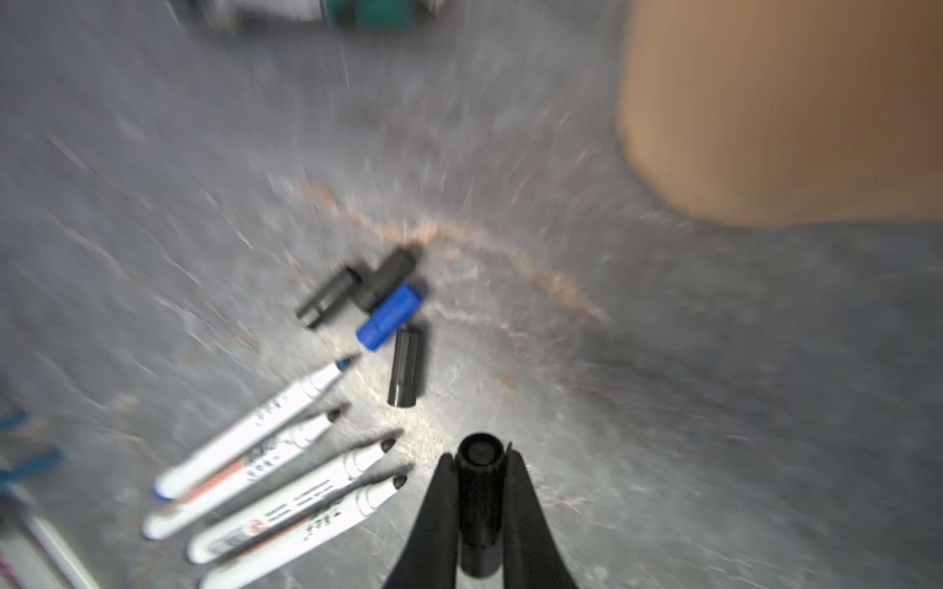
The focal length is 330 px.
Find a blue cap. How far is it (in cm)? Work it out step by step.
Position in the image: (391, 315)
Edges: (361, 345), (417, 289)
Span in pixels = sqrt((417 - 361)^2 + (345 - 289)^2) = 79 px
Real span ≈ 3.7 cm
Depth = focal length * real span / span in pixels = 330 * 3.7 / 79 = 15.5 cm
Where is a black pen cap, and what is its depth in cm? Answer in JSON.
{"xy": [480, 509], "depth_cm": 8.1}
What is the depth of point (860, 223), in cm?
14.3
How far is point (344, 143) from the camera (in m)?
0.177
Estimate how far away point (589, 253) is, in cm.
15.9
